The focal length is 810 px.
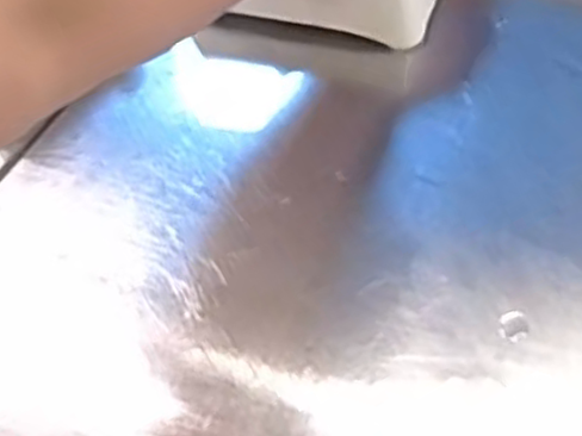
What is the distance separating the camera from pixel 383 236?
38.5 centimetres

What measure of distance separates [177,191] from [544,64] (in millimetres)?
213

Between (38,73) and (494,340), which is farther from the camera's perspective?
(494,340)

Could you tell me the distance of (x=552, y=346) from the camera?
0.342 metres

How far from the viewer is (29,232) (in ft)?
1.375

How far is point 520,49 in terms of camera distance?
17.93 inches

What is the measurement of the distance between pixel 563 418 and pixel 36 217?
0.878ft

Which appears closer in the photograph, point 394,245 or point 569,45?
point 394,245

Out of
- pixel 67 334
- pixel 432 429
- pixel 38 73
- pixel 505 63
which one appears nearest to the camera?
pixel 38 73

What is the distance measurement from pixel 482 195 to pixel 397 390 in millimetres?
109

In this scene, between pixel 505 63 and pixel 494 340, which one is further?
pixel 505 63

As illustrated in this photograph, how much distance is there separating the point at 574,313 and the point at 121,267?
0.210 metres

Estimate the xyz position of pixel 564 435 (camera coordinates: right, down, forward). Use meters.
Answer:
(0.109, 0.087, 0.318)

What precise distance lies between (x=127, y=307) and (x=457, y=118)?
191mm

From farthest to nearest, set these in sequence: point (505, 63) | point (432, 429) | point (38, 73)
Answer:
1. point (505, 63)
2. point (432, 429)
3. point (38, 73)

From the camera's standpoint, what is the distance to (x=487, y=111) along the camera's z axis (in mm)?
429

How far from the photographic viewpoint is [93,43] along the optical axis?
0.286 m

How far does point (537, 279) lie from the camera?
36.3cm

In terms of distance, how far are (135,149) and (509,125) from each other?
0.199 metres

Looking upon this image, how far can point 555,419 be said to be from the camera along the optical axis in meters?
0.323

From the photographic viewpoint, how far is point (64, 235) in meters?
0.416

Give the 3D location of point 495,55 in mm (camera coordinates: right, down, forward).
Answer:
(118, -94, 455)

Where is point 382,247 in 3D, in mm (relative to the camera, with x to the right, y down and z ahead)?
(43, 14, 382)
